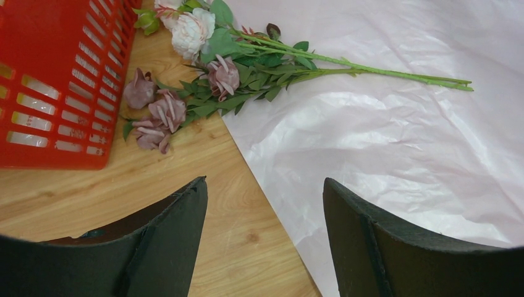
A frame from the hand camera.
Fingertips to the green flower stem located at (442, 81): how far (mm)? Digits only.
343
Figure out the distance from the fingertips to the red basket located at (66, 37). Report lengths in mm. Digits only.
239
